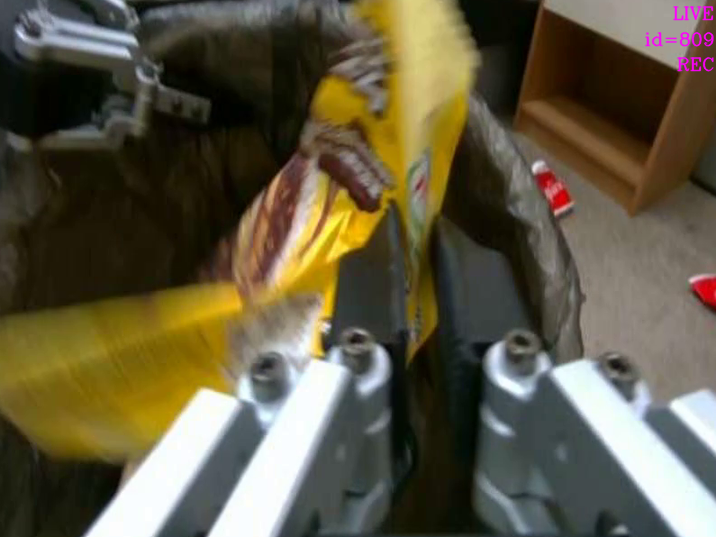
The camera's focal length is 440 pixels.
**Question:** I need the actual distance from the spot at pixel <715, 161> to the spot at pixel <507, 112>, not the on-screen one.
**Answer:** Roughly 57.9 cm

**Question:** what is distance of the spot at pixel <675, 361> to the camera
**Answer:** Roughly 76.1 cm

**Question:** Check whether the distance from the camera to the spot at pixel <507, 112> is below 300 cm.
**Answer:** Yep

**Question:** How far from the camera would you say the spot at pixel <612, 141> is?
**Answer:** Roughly 116.2 cm

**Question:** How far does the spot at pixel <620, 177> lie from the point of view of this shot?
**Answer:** Roughly 106.6 cm

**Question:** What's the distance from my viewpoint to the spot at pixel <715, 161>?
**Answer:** Roughly 113.3 cm

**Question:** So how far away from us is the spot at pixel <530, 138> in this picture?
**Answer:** Roughly 126.9 cm

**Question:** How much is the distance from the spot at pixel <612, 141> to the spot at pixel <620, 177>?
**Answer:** Roughly 13.9 cm

